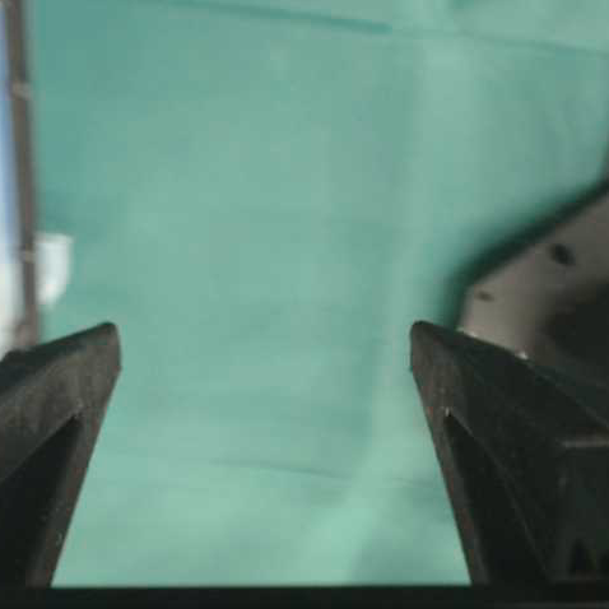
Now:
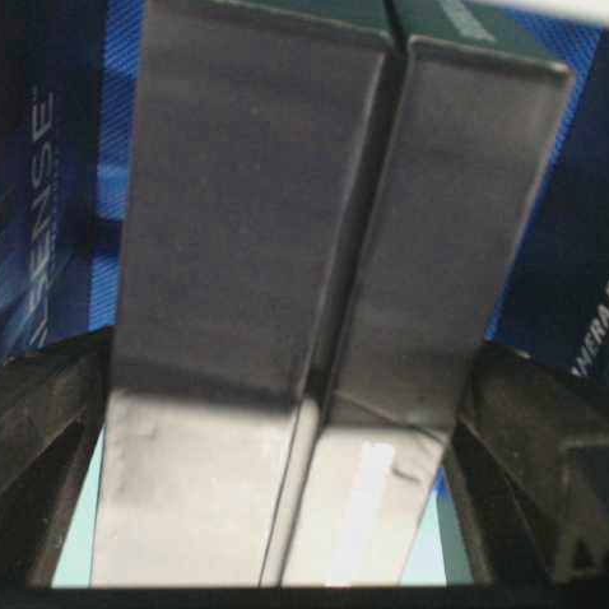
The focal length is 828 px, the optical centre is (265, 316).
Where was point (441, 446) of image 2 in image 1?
moved
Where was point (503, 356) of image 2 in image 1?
on the gripper
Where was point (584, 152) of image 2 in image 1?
out of view
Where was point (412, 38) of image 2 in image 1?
out of view
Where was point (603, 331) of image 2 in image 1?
out of view
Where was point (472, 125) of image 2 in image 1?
out of view
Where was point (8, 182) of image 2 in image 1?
out of view
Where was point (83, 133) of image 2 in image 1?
out of view
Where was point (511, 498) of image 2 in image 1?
on the gripper
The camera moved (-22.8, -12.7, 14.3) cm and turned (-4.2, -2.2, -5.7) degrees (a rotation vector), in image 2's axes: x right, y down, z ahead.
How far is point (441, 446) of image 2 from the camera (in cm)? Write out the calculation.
Match in image 1: it moved, so can't triangulate
Depth ≈ 12.9 cm
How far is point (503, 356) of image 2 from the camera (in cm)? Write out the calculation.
Match in image 1: it moves with the camera, so can't triangulate
Depth ≈ 12.6 cm
